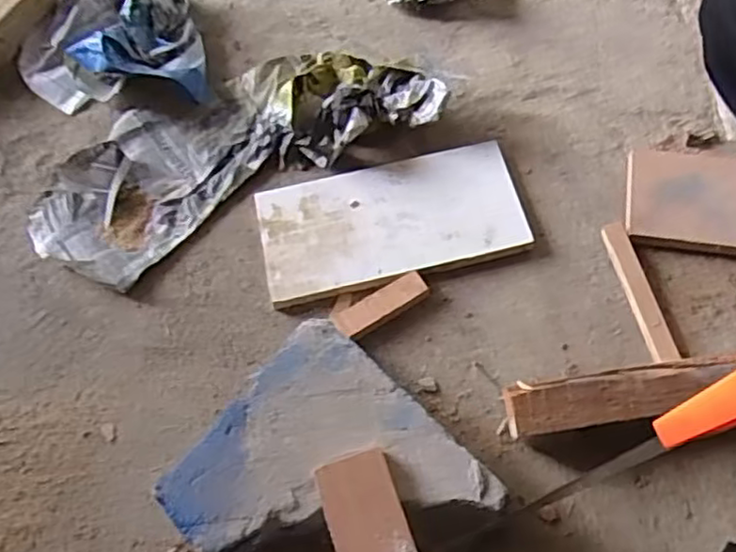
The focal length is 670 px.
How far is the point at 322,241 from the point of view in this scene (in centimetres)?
70.6

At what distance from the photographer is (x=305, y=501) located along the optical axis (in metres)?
0.526

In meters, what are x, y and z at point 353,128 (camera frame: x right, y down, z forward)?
(-0.012, -0.152, 0.718)

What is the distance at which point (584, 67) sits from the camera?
0.805 meters

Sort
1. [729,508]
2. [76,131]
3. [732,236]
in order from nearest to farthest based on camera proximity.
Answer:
[729,508]
[732,236]
[76,131]

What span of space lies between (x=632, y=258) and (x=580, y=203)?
0.279 ft

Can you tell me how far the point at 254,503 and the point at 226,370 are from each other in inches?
6.67

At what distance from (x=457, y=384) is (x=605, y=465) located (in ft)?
0.510

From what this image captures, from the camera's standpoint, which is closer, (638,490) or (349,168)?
(638,490)

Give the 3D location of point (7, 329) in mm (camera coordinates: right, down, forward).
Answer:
(-357, 56, 715)

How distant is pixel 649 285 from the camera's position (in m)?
0.655

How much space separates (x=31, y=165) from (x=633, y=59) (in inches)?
27.85

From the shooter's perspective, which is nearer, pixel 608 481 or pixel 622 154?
pixel 608 481

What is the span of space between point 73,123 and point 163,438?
1.314ft

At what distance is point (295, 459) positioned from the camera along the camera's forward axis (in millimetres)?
543

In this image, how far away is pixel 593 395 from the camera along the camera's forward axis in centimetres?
56.1

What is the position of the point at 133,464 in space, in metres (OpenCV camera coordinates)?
(-0.213, 0.174, 0.634)

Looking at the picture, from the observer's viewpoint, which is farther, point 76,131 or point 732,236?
point 76,131

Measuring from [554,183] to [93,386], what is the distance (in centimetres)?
51.4

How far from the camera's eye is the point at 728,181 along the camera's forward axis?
68.2cm

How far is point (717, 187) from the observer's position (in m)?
0.682

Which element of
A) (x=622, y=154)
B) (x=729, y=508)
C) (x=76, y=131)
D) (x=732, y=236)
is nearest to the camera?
(x=729, y=508)

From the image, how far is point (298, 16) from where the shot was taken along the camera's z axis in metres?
0.881
